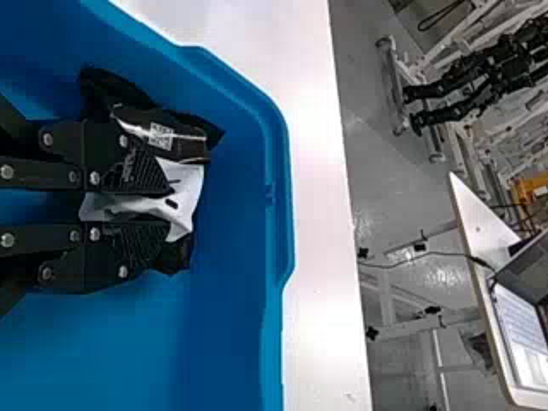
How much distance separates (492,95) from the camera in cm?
286.0

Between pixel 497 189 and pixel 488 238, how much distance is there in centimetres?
429.1

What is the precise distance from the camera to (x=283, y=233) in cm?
21.5

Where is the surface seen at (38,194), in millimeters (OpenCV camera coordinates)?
(-125, -6, 199)

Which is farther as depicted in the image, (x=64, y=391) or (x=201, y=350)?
(x=201, y=350)

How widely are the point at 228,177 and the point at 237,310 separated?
0.313 feet

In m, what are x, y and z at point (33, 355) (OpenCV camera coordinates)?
(-0.111, 0.069, 0.173)

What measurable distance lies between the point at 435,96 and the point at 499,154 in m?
2.523

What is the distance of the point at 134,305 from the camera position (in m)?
0.213

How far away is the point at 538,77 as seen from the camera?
8.931ft

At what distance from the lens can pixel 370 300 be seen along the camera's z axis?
186.4cm

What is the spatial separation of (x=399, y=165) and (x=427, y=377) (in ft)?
4.853

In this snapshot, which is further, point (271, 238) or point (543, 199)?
point (543, 199)

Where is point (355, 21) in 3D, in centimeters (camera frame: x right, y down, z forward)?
(70.8, -160.5, 319.6)

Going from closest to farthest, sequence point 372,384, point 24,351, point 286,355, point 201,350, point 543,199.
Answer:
point 24,351 → point 201,350 → point 286,355 → point 372,384 → point 543,199

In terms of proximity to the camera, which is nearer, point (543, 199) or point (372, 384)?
point (372, 384)

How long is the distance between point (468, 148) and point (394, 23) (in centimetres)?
164.2

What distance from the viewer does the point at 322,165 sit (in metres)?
0.424

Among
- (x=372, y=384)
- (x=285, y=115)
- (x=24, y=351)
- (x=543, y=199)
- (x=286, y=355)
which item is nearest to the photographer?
(x=24, y=351)

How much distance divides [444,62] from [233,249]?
4.487 metres

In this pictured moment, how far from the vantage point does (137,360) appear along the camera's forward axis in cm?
20.3

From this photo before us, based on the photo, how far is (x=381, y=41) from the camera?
333.8 centimetres

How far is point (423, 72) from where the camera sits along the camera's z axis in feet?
12.130
